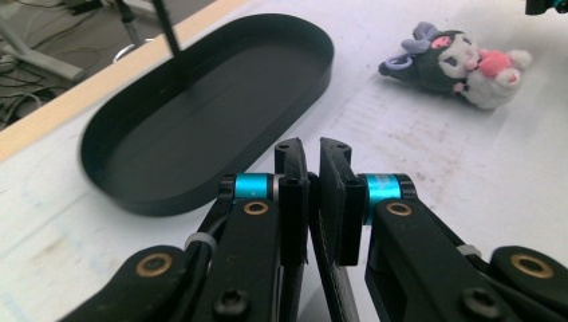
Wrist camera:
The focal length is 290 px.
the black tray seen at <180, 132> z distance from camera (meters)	0.304
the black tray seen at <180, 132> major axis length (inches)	11.6
